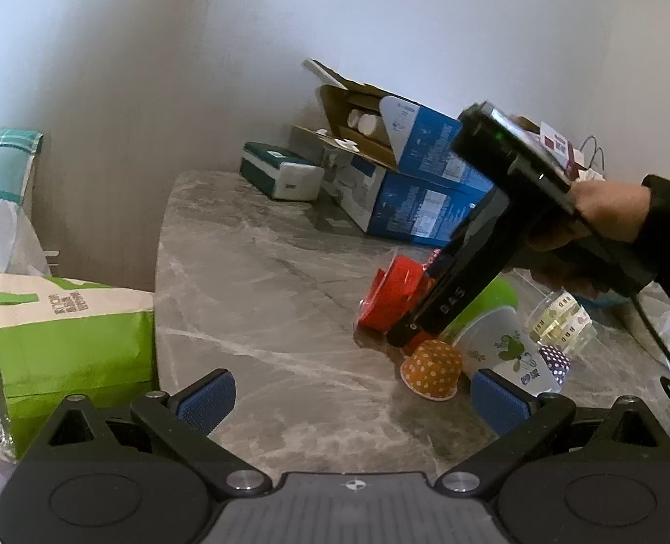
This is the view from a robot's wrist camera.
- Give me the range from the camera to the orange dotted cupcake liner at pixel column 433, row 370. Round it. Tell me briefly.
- Around 25 centimetres.
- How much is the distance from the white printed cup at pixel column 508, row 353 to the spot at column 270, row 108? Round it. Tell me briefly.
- Around 58 centimetres.
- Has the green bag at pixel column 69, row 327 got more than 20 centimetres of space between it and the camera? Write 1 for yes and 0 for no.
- 1
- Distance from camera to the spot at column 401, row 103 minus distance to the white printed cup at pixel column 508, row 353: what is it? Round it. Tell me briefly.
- Roughly 19 centimetres farther from the camera.
